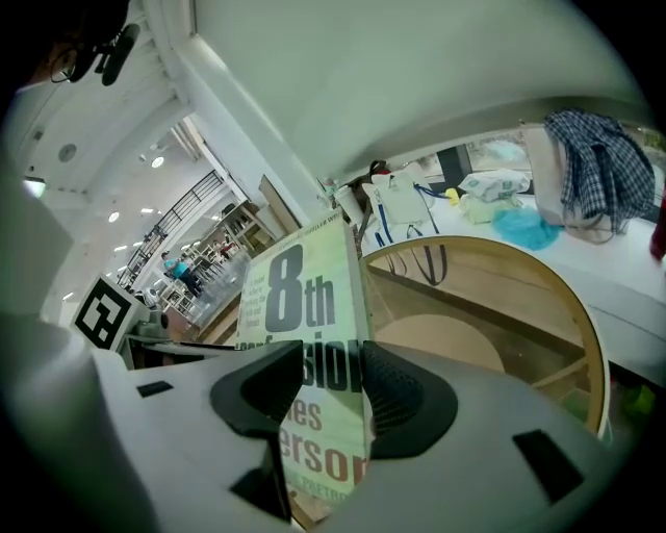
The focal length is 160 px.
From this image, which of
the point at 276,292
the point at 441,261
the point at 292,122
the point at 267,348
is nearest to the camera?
the point at 267,348

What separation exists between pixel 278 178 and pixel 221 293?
7.524ft

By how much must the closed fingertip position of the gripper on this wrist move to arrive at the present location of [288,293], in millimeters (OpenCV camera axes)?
(-26, -29, 19)

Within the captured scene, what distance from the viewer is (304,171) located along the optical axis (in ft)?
3.46

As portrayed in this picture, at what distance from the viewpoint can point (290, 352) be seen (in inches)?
3.34

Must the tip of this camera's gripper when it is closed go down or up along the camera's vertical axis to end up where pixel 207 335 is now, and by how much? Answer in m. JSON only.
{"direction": "down", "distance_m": 0.930}

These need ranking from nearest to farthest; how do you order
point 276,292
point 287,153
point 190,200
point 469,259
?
1. point 276,292
2. point 469,259
3. point 287,153
4. point 190,200

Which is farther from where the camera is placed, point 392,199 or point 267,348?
point 392,199

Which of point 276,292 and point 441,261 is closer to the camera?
point 276,292

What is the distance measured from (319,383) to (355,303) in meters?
0.06

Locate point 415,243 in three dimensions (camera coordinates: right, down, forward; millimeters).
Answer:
(220, -54, 365)

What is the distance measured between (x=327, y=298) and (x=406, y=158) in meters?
0.66

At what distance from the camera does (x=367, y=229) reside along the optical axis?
69.6 centimetres

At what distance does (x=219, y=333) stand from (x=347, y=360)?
2.15m

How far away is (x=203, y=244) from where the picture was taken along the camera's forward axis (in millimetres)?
5671

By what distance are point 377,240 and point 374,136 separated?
424 mm

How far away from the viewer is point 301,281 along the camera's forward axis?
0.12 meters

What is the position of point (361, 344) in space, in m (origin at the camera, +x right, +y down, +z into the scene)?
(0.022, 0.053, 0.096)

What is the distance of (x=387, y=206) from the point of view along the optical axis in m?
0.53

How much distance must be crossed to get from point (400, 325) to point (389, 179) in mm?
475

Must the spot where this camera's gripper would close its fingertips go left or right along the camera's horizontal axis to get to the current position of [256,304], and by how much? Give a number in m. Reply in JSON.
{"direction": "left", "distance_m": 0.063}

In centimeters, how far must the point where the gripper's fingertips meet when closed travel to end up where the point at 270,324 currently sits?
4.9

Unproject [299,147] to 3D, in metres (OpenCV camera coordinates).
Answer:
(-0.196, -0.774, 0.882)

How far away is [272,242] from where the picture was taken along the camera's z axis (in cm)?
276.6

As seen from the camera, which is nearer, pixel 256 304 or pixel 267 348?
pixel 267 348

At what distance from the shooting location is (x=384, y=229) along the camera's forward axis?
57.1 centimetres

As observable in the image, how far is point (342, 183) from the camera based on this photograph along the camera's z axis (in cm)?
87.9
